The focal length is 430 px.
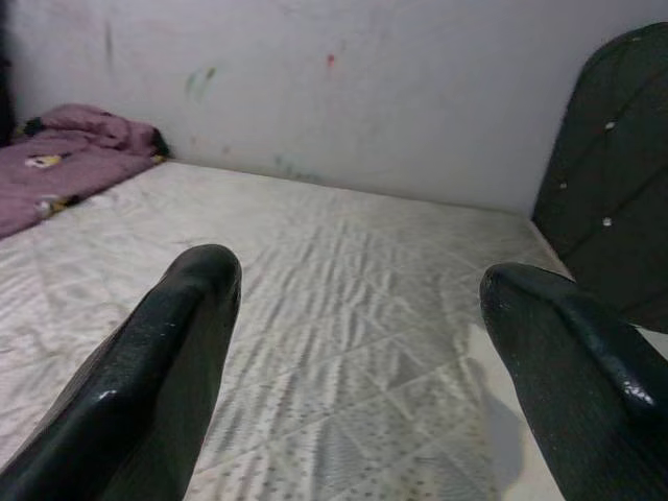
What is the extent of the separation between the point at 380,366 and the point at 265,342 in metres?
0.194

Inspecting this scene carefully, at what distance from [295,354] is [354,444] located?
0.600ft

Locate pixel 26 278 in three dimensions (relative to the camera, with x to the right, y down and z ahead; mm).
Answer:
(-588, 54, 795)

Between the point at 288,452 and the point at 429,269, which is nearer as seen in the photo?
the point at 288,452

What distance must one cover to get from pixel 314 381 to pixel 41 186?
959mm

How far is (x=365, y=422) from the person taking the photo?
1.912 ft

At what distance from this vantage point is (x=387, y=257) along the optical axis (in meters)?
1.019

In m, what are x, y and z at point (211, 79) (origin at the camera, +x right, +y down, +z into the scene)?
(-0.409, -0.555, 1.369)

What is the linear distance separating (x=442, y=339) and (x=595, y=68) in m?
0.858

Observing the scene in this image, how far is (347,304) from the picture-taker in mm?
828

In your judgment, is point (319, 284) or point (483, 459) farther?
point (319, 284)

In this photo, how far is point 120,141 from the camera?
1.385m

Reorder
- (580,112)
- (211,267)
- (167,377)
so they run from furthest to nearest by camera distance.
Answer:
1. (580,112)
2. (211,267)
3. (167,377)

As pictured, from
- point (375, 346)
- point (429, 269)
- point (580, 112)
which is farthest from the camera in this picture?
point (580, 112)

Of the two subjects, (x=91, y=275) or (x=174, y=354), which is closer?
(x=174, y=354)

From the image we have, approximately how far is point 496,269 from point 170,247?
0.942 meters

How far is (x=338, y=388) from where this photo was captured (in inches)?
24.84

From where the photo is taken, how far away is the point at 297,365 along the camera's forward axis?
0.665 m

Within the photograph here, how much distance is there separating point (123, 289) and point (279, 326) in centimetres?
30.9

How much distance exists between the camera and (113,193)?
1188 mm

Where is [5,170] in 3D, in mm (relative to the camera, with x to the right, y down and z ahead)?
(-928, -222, 1176)

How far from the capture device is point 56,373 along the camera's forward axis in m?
0.599

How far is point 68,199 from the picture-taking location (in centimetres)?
108.2
